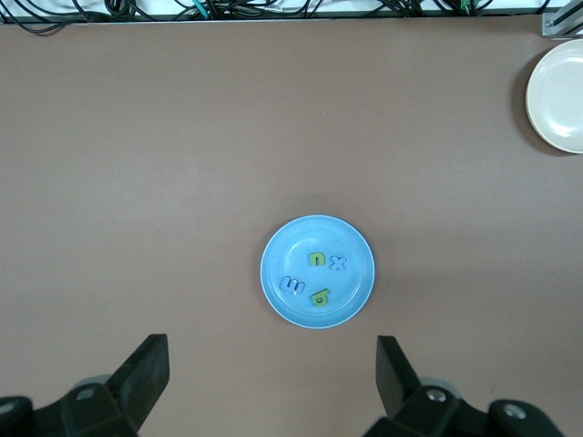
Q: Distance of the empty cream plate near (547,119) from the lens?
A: Approximately 63.1 cm
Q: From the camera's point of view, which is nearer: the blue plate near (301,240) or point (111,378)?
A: Point (111,378)
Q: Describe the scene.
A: A blue plate holding four small green and purple letters sits near the middle of a plain beige-brown surface. A white plate is partly visible at the right edge, and tangled dark cables run along the top. Two black gripper fingers reach in from the bottom corners.
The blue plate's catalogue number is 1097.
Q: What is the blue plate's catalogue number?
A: The blue plate's catalogue number is 1097.
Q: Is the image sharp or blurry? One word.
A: Sharp
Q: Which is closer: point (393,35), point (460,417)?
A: Point (460,417)
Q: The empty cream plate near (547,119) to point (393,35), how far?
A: Approximately 31.5 cm
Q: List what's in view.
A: Plates, foam-like letters, cables, gripper fingers, tabletop
